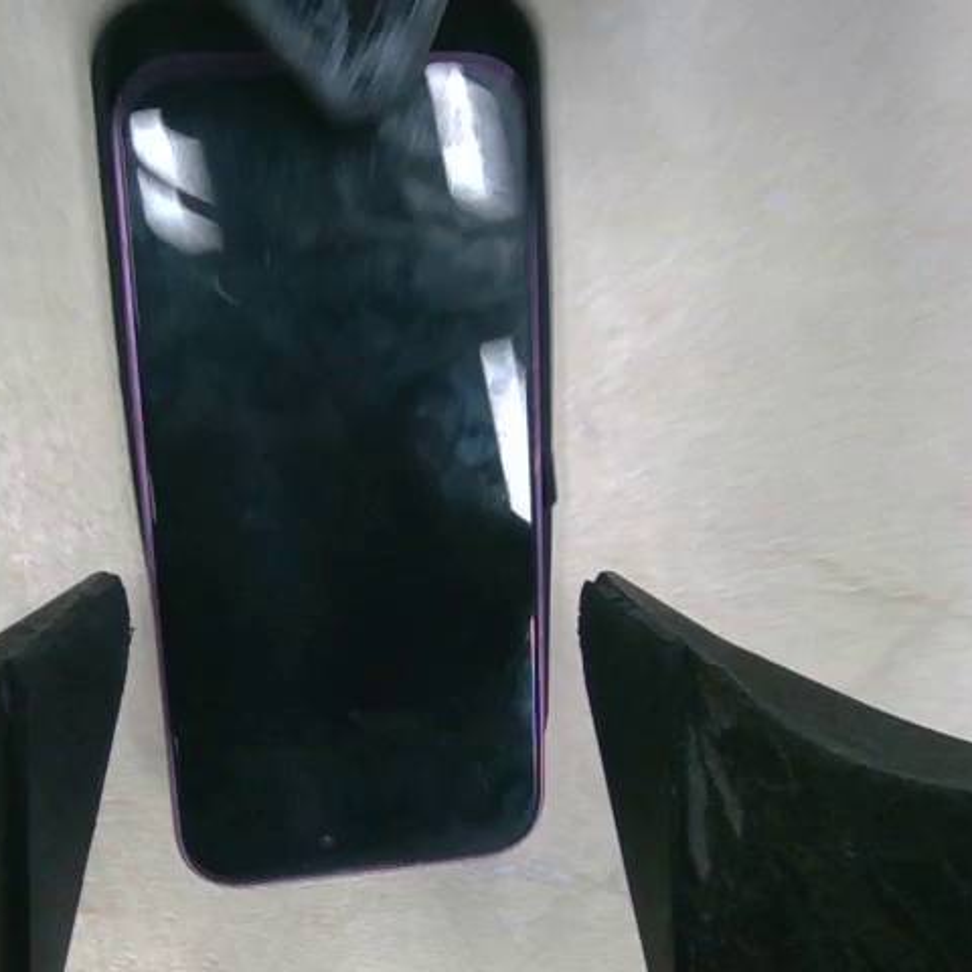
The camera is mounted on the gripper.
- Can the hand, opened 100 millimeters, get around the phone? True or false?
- True.
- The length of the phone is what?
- Around 138 millimeters.
